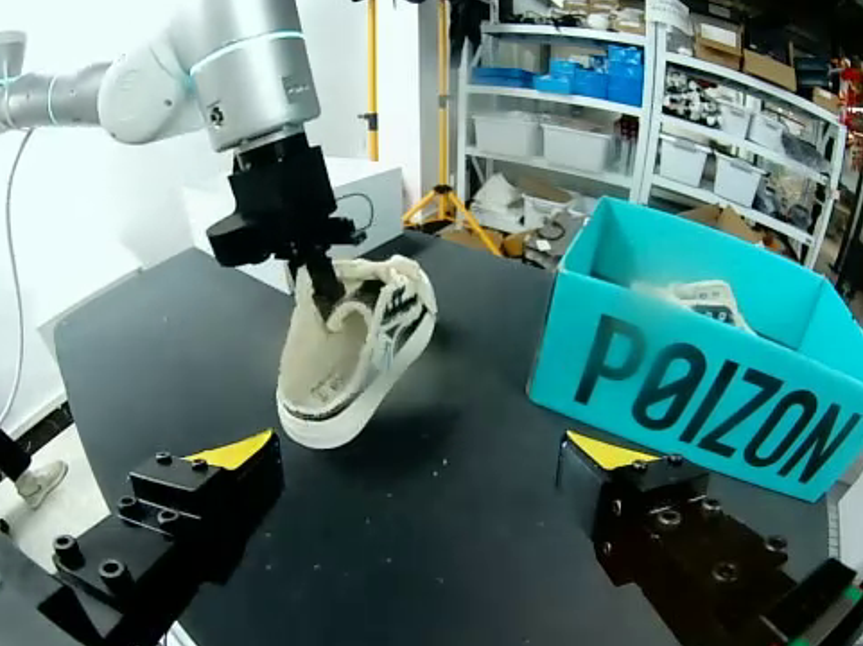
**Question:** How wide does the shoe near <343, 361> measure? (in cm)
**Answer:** 11.6 cm

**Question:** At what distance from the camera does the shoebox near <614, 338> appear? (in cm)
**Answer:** 29.3 cm

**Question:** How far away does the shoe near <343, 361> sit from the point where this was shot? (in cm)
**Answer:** 35.2 cm

